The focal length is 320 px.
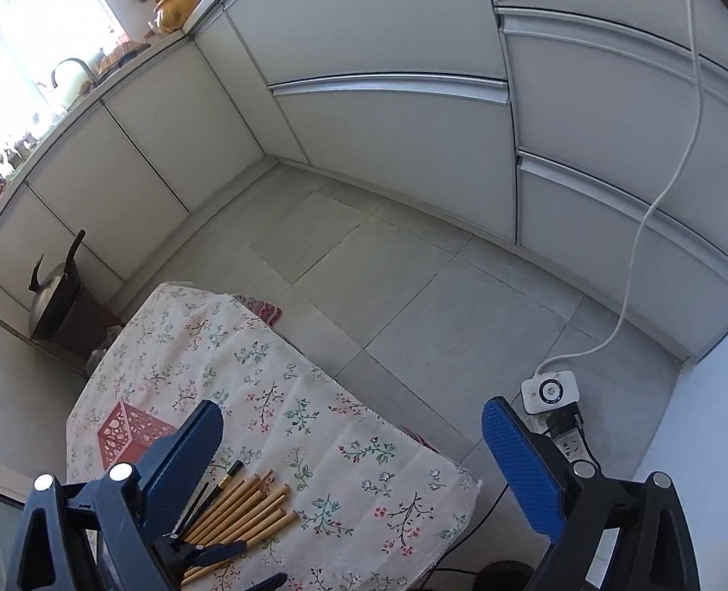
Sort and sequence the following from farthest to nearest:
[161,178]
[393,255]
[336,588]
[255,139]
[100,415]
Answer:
[255,139]
[161,178]
[393,255]
[100,415]
[336,588]

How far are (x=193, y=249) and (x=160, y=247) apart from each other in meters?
0.158

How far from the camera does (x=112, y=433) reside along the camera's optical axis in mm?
294

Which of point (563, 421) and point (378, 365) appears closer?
point (563, 421)

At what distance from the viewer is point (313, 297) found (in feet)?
2.618

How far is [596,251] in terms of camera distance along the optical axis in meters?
0.412

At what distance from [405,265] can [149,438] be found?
633mm

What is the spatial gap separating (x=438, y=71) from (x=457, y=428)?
0.586 m

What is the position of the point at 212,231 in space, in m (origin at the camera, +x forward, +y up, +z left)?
(1.207, 0.270, 0.617)

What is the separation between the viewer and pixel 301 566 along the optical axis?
0.738 ft

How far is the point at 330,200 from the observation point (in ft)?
3.368

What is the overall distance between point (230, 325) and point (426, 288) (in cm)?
42.4

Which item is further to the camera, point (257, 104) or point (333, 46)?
point (257, 104)

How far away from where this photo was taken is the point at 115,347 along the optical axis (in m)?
0.519

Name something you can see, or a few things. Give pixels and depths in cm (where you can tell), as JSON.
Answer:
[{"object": "white power strip", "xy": [550, 395], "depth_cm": 44.0}, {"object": "chopsticks", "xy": [244, 507], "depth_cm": 27.3}, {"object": "bin", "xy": [58, 303]}]

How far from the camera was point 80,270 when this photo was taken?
3.003 ft

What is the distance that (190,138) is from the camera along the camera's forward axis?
1.021 meters

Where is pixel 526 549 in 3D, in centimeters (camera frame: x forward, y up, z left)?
(34.3, -39.5, -26.4)
